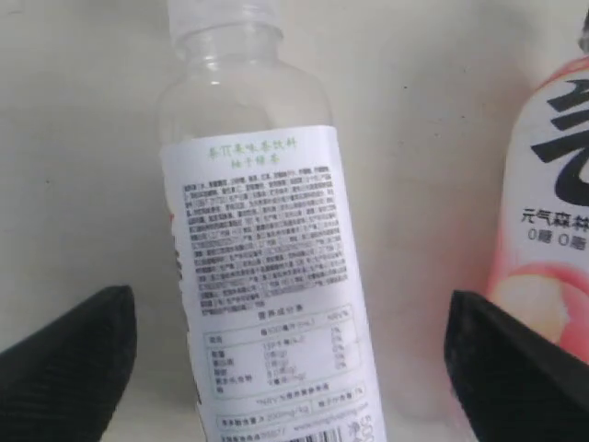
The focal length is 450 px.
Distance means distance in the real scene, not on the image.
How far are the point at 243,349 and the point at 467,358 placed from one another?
0.207ft

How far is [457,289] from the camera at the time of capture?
0.22m

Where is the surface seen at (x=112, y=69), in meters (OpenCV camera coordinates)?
(-0.074, -0.054, 0.189)

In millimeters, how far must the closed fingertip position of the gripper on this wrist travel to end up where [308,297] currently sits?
20

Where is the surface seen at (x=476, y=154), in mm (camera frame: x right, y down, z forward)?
(90, -23, 223)

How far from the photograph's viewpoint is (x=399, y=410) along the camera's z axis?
0.21 metres

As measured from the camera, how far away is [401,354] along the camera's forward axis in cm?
21.2

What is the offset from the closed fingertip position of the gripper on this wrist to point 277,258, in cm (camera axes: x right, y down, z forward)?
(-0.6, -1.4, 1.8)

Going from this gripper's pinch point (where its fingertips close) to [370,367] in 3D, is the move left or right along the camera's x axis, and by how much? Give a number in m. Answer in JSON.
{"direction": "right", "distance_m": 0.024}

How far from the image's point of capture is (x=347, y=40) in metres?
0.21

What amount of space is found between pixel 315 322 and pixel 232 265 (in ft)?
0.10

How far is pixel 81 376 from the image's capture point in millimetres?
87

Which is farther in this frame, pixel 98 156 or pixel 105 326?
pixel 98 156

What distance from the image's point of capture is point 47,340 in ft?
0.28

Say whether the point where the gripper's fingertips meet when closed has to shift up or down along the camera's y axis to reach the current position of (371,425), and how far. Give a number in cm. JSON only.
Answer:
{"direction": "down", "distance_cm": 4.0}

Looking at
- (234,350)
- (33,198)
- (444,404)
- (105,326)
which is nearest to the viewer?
(105,326)

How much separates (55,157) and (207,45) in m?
0.08

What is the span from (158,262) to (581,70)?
0.19 meters

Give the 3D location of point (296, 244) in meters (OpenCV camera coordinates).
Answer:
(0.001, 0.014, 0.139)

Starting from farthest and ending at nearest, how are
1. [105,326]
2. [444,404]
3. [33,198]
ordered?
[444,404]
[33,198]
[105,326]

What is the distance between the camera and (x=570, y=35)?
23.7cm

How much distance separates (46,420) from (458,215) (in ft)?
0.63

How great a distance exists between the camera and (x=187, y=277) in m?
0.14

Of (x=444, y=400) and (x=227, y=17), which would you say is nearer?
(x=227, y=17)

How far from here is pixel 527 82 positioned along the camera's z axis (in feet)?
0.76

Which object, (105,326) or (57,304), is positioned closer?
(105,326)

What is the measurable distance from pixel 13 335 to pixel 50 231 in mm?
42
